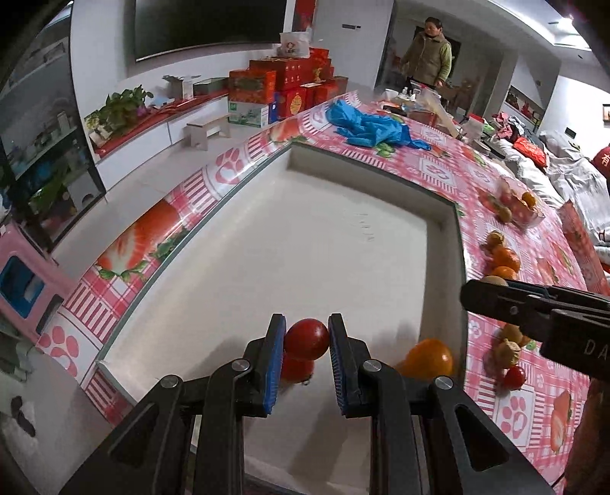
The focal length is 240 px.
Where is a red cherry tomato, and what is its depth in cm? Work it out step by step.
Location: (308, 339)
Edge pixels: (304, 360), (310, 318)
Size in pixels = √((310 − 304)² + (360 − 318)²) = 42 px
Actual size ≈ 2.1 cm
Distance = focal length × actual size ÷ size in pixels = 240 × 2.1 ÷ 42 = 12.0 cm
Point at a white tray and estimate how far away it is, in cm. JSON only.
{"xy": [323, 234], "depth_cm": 21.4}
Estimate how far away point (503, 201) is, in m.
0.31
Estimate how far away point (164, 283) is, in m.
0.14
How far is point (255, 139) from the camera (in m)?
0.25
